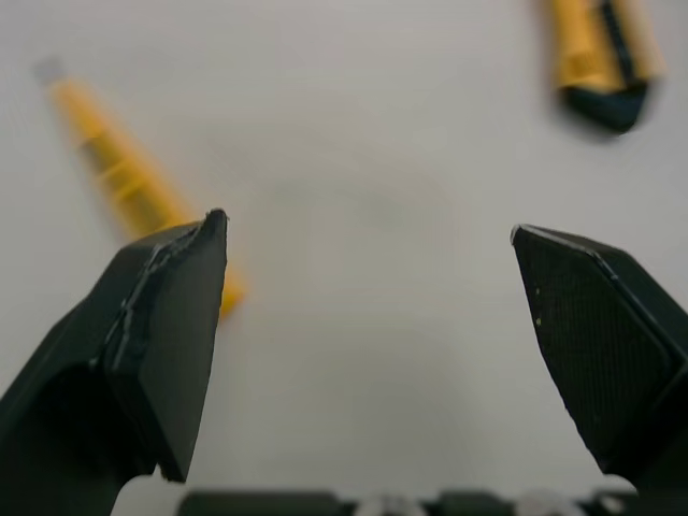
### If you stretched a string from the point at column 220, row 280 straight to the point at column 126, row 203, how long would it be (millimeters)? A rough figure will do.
80

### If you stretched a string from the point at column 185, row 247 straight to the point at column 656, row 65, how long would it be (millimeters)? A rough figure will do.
192

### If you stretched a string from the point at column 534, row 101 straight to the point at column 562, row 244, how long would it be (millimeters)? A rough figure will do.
110

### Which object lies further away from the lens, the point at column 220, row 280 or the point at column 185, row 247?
point at column 220, row 280

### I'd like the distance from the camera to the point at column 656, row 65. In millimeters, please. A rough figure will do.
165

